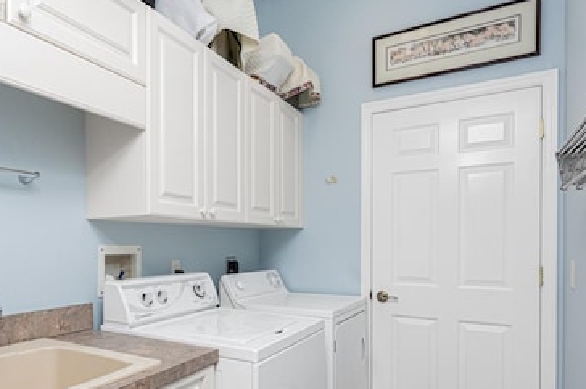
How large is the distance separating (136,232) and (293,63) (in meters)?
1.48

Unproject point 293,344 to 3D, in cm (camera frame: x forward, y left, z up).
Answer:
(170, 1, -61)

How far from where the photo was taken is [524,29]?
8.88ft

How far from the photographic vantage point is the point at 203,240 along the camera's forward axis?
101 inches

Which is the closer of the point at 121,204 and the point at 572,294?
the point at 121,204

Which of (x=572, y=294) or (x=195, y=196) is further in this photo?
(x=572, y=294)

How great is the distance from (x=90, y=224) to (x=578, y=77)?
2238 millimetres

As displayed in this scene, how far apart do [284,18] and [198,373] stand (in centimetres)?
272

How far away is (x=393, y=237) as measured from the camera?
9.39 ft

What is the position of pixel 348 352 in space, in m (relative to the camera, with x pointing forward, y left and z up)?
(2.41, -0.29, -0.88)

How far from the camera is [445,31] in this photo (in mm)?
2870

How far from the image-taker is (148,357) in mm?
1281

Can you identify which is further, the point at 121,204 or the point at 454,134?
the point at 454,134

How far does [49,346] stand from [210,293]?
951 millimetres

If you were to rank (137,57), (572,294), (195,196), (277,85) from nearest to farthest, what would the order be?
1. (137,57)
2. (195,196)
3. (572,294)
4. (277,85)

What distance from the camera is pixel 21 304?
4.56 ft

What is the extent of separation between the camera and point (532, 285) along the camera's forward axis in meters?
2.56

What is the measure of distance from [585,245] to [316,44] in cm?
201

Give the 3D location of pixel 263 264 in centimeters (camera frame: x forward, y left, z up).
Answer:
(324, 25, -54)

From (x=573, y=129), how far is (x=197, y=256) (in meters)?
1.96

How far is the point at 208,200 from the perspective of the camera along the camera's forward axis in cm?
198

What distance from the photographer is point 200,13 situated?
195 centimetres

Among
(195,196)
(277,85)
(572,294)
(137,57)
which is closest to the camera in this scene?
(137,57)
